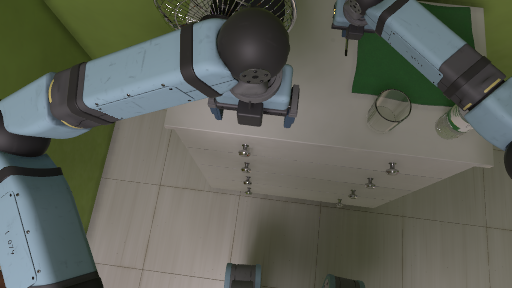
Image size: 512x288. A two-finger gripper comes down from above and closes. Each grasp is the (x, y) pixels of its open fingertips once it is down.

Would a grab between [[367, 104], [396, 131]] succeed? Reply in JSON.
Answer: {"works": true}

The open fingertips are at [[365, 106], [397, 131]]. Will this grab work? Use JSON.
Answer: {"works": true}

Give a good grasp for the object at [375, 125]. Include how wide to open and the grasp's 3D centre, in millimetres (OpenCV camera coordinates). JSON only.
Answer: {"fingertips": [[366, 108], [397, 131]], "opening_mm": 86, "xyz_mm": [286, -56, 827]}

